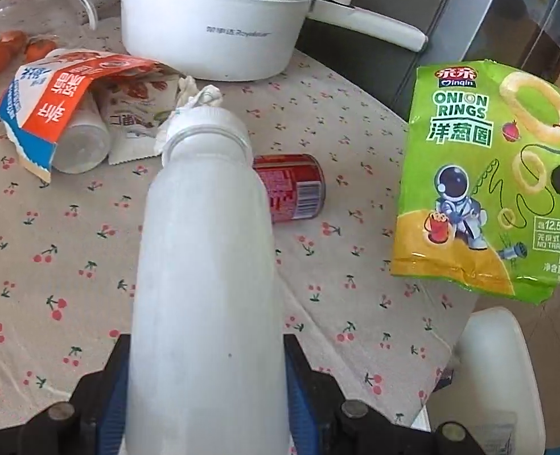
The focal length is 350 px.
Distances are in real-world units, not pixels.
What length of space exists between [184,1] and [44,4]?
16.4 cm

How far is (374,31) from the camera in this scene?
1.403 feet

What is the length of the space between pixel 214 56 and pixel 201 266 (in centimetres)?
29.6

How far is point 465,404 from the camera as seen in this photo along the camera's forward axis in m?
0.415

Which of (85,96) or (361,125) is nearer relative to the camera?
(85,96)

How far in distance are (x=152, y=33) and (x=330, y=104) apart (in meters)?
0.221

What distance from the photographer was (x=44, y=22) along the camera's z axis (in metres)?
0.278

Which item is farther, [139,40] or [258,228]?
[139,40]

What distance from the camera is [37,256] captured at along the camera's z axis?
0.192 meters

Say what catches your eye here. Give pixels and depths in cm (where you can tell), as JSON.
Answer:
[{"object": "torn orange-and-blue carton", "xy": [56, 103], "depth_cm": 20.8}, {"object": "red can", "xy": [291, 185], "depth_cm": 23.6}, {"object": "white electric pot", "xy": [214, 12], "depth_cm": 28.2}, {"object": "cloudy white plastic bottle", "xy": [206, 330], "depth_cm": 8.5}, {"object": "crumpled tissue", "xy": [193, 97]}, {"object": "white bin", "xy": [499, 393]}]

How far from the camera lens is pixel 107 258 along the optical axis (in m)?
0.210

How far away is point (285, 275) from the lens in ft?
0.809

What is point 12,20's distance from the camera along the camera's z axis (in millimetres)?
243

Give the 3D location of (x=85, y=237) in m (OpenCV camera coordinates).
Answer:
(-0.132, 0.005, 0.213)

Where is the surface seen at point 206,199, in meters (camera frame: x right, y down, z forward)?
(-0.023, -0.009, 0.110)

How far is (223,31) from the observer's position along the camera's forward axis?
0.300 metres

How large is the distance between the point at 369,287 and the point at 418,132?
0.120m

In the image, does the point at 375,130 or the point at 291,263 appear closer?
the point at 291,263
